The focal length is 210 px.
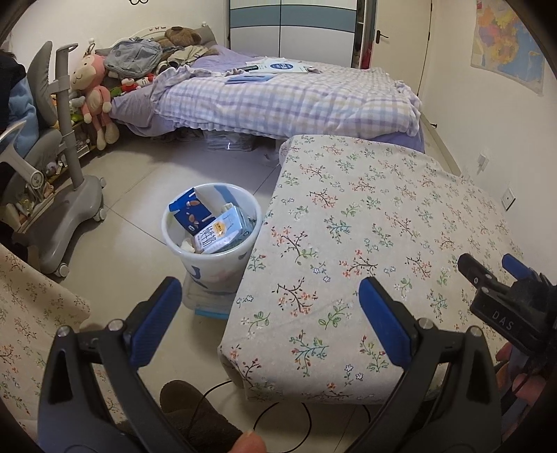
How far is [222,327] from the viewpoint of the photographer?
0.516m

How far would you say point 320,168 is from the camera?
45.9 cm

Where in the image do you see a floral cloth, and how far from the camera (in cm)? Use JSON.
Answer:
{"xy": [376, 251], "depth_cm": 30.7}

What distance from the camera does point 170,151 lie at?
3.719ft

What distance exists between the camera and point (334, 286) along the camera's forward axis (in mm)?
267

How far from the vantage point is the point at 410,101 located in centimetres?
50.9

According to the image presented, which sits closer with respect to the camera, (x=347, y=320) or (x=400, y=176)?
(x=347, y=320)

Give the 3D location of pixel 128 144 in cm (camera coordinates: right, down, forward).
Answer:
(-104.0, -55.3, 125.1)

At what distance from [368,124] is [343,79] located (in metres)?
0.449

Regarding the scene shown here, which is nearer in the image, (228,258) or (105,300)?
(228,258)

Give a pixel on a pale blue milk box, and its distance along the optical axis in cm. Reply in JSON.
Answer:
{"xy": [223, 233], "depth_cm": 36.4}

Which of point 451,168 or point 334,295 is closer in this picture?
point 334,295

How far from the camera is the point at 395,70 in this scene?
6.107 feet

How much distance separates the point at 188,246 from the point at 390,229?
1.228 ft

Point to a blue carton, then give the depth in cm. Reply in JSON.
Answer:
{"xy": [190, 211], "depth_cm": 37.9}

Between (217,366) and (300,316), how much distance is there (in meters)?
0.367

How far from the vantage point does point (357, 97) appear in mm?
574

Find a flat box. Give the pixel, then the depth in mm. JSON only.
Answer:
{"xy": [205, 301], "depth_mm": 441}

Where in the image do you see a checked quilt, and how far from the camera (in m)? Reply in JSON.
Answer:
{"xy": [285, 98], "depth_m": 0.649}

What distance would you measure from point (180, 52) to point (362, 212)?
161.9cm

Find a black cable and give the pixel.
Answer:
(310, 419)

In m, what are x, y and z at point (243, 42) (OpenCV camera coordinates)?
(-0.347, -2.279, 2.047)

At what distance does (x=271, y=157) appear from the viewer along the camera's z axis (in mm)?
1081
